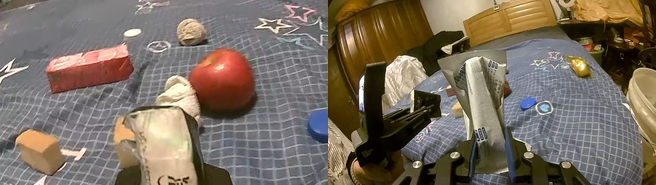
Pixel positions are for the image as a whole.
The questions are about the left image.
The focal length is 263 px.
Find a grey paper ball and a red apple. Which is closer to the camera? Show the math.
Grey paper ball: pixel (191, 31), depth ≈ 45.9 cm
Red apple: pixel (223, 81), depth ≈ 28.5 cm
Comparison: 28.5 < 45.9
Closer to the camera: red apple
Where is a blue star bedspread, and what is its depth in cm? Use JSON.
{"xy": [257, 166], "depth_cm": 23.2}
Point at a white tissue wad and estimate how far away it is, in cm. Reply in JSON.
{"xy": [180, 96], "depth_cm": 28.2}
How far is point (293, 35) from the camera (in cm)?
43.5
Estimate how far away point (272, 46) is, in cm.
41.2
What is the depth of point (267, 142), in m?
0.257
